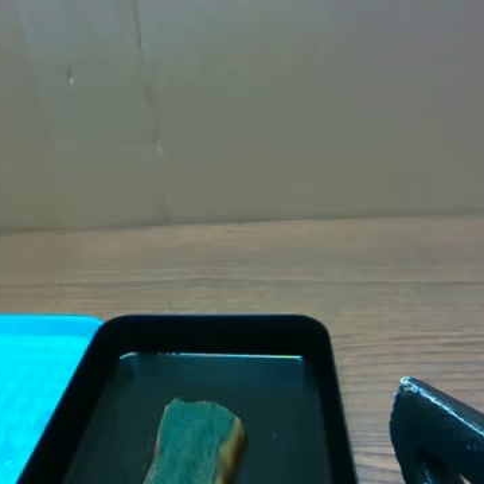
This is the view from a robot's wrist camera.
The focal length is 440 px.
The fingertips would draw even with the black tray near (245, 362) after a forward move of 22 cm.
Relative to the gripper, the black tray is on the right.
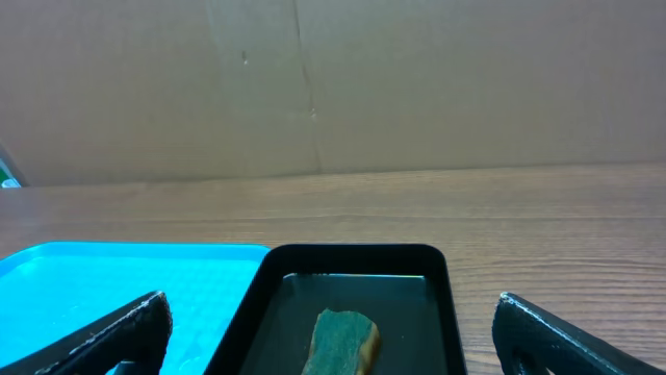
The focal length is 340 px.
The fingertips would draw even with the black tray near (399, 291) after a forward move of 20 cm.
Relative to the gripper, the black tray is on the right.
